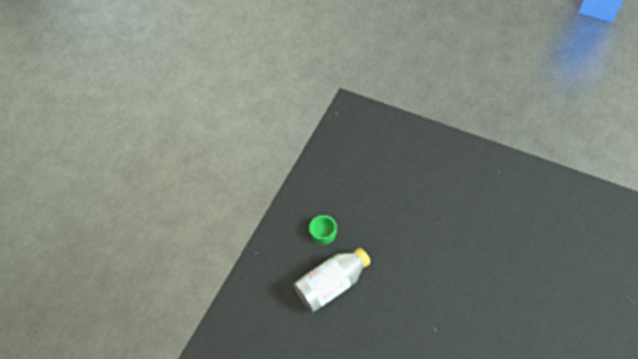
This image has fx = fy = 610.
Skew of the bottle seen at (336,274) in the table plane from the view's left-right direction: 35°
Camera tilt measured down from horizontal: 58°
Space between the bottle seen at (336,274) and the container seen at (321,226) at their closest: 36 mm
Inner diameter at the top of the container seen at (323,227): 39 mm
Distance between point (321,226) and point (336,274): 120 mm
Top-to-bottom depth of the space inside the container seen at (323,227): 19 mm
